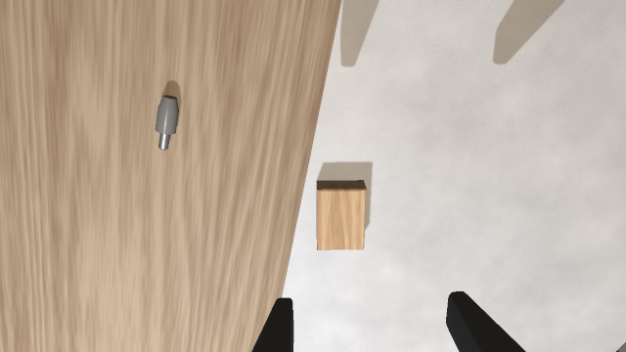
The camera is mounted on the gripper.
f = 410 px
### Could you estimate how far the block @ x=340, y=214 is from the camera? Round it.
25 cm

### Any idea how far point x=415, y=144 is from the plug @ x=166, y=119? Round it.
14 cm

### Camera distance of the plug @ x=166, y=119? Round it.
23 cm

### Determine the distance from point x=202, y=115 to the block @ x=340, y=214. Round it.
10 cm

### What's the difference between how far point x=64, y=271 is and how far point x=202, y=115 is from the camera? Round it.
4 cm

